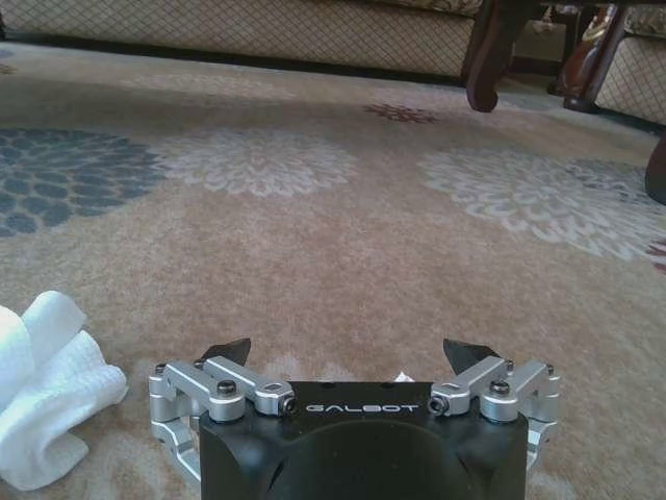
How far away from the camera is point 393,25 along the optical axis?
4.941ft

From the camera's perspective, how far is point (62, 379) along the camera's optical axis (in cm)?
22.4

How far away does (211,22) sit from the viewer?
1.405m

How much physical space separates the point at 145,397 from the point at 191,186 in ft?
1.125

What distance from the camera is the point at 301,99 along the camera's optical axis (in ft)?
3.666

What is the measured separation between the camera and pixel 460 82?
1.690 metres

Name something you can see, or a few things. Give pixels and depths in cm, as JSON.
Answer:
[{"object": "white wad", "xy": [47, 385], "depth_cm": 21.6}]

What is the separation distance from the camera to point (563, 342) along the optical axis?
0.354 metres

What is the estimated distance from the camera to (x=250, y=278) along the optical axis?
383mm

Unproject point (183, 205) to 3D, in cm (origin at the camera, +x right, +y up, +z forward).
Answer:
(-17.5, 5.7, 49.4)

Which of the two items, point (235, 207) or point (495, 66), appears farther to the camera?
point (495, 66)

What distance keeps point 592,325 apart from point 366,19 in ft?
4.719

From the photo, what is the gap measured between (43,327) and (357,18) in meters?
1.549

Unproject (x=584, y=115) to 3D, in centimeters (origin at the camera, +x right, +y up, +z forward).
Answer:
(91.8, 49.4, 144.7)

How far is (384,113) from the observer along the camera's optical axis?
107.3cm

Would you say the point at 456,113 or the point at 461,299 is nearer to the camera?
the point at 461,299

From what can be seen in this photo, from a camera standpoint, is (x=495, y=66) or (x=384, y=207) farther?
(x=495, y=66)

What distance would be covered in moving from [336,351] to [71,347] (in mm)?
178
